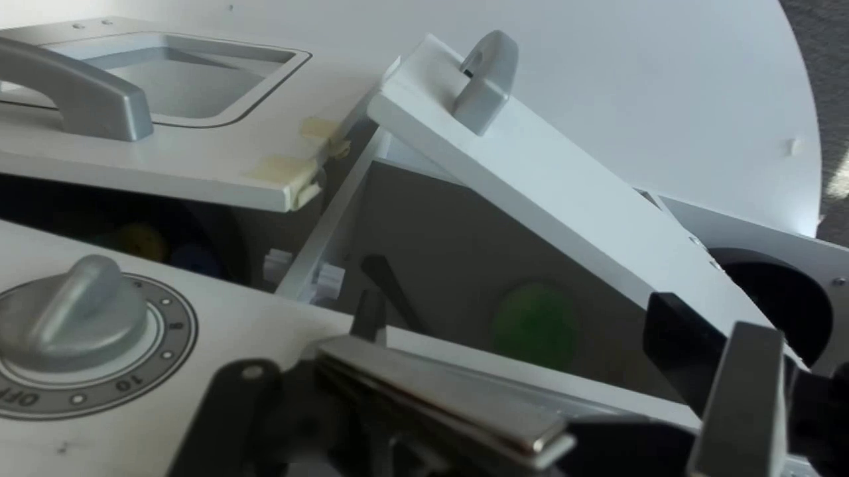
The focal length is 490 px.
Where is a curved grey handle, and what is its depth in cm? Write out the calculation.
Location: (101, 103)
Opposite edges: (63, 123), (84, 62)
Apparent span = √((84 - 63)² + (123 - 62)²) = 65 px
Real span ≈ 2.4 cm
Distance from the camera = focal length × real span / apparent span = 490 × 2.4 / 65 = 18.1 cm
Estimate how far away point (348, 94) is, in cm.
27.2
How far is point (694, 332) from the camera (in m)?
0.13
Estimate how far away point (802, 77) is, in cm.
45.2
